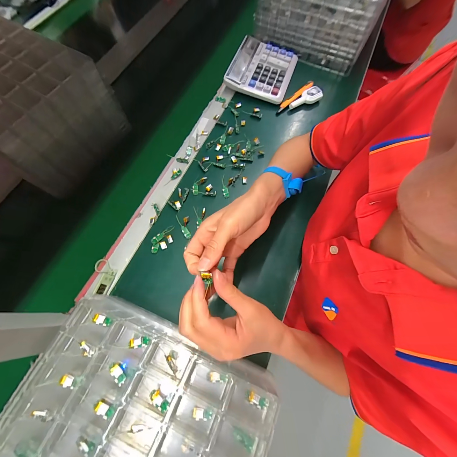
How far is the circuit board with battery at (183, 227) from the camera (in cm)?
43.2
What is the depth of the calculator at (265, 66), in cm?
57.0
